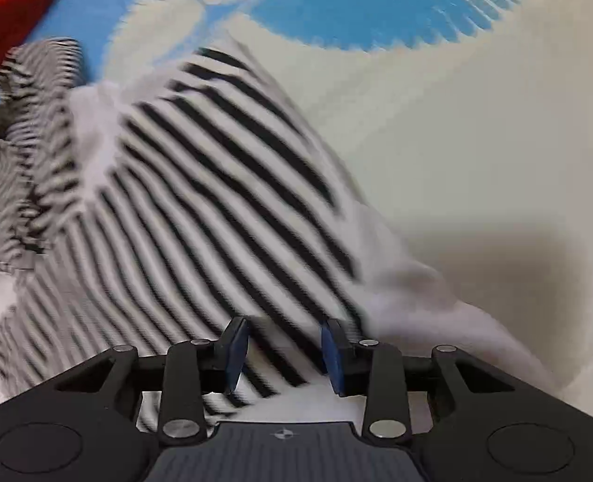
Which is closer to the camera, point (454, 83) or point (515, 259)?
point (515, 259)

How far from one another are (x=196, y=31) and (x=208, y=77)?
10.4 cm

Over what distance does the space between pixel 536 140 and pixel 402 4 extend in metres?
0.137

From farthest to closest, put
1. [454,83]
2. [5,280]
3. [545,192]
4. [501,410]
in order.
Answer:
[5,280], [454,83], [545,192], [501,410]

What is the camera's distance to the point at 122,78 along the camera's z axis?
0.930 ft

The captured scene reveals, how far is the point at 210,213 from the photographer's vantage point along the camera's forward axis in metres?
0.201

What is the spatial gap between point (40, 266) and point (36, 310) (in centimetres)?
3.9

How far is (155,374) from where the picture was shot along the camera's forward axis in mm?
85

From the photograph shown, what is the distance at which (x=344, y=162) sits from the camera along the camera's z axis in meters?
0.197

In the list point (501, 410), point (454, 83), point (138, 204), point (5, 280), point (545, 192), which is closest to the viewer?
point (501, 410)

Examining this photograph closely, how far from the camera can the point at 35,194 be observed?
0.871 ft

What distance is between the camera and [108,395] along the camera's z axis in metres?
0.063

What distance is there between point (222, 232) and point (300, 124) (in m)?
0.077

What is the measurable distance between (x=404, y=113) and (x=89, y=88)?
265mm

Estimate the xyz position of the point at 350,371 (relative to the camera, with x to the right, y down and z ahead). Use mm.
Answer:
(15, 36, 93)

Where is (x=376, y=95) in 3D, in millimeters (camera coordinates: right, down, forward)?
(49, -90, 199)

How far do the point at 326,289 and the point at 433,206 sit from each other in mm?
72

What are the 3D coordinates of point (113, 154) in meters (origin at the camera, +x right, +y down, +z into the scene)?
(-0.141, -0.067, 0.239)

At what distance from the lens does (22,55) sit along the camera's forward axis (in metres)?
0.314

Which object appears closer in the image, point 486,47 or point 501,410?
point 501,410

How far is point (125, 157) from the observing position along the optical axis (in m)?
0.231

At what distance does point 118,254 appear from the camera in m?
0.223

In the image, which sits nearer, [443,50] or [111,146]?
[443,50]
